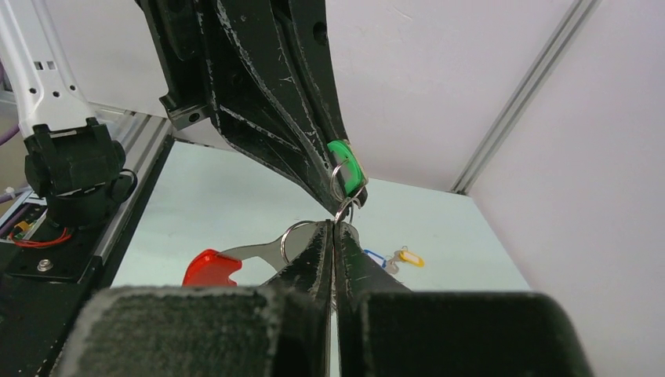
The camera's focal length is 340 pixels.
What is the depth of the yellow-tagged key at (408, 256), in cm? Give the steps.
Real span ≈ 4.8 cm
Edges: (399, 250), (422, 266)
Span in the image = √((422 − 399)² + (266 − 250)²) = 28 px
Distance = focal length × real span ÷ span in the image = 340 × 4.8 ÷ 28 = 58.3 cm
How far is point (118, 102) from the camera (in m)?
0.674
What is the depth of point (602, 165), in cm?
56.5
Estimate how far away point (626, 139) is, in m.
0.536
